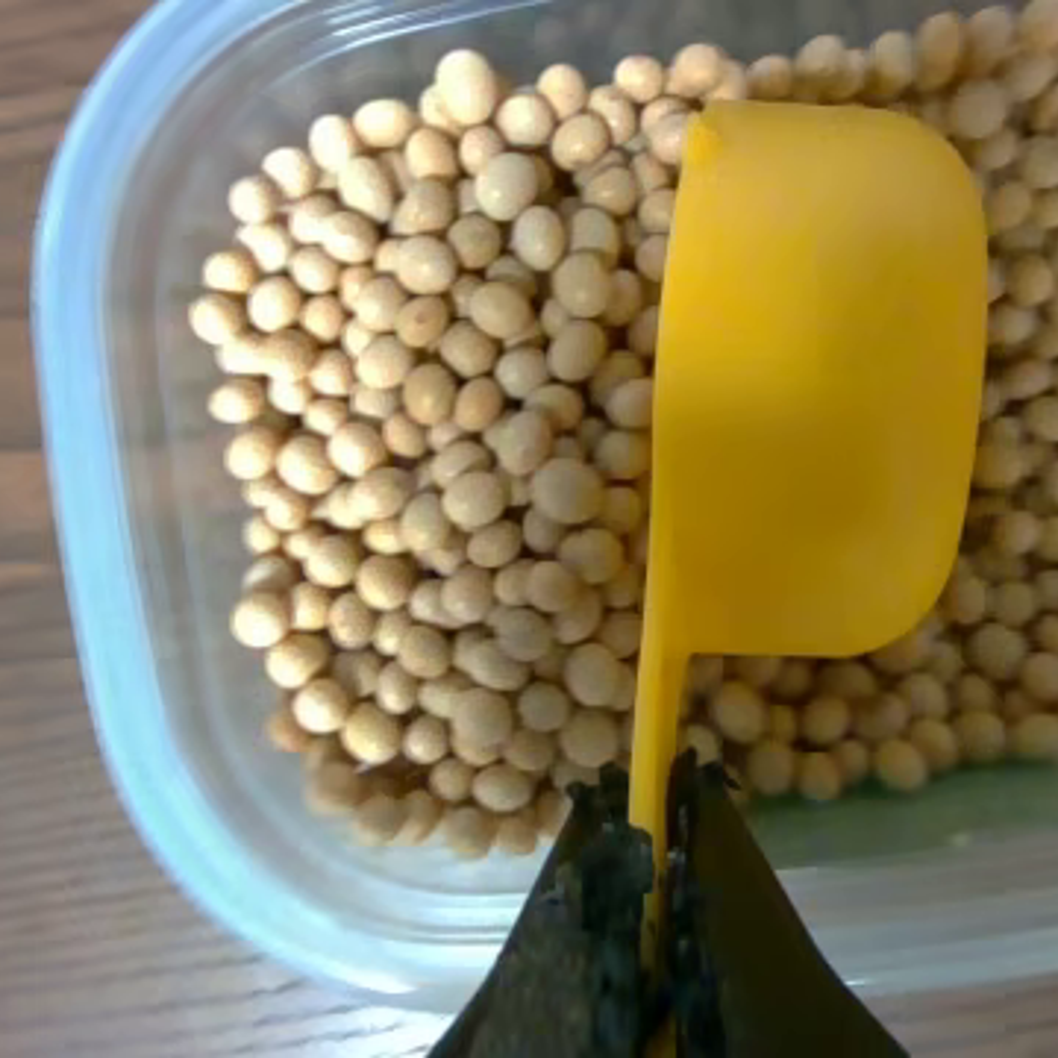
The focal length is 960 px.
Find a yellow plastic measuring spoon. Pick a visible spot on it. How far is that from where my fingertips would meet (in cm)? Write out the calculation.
Where the fingertips would meet: pixel (617, 874), depth ≈ 9.5 cm
Yellow plastic measuring spoon: pixel (827, 245), depth ≈ 9.6 cm
Forward = object depth − fingertip depth = 9.6 − 9.5 = 0.1 cm
Right of the fingertips ≈ 2.1 cm
Down from the fingertips ≈ -6.3 cm
Straight-line distance = √(forward² + right² + down²) = √(0.1² + 2.1² + (-6.3)²) = 6.6 cm
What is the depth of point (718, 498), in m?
0.10
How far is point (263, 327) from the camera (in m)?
0.12
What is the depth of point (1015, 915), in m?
0.10
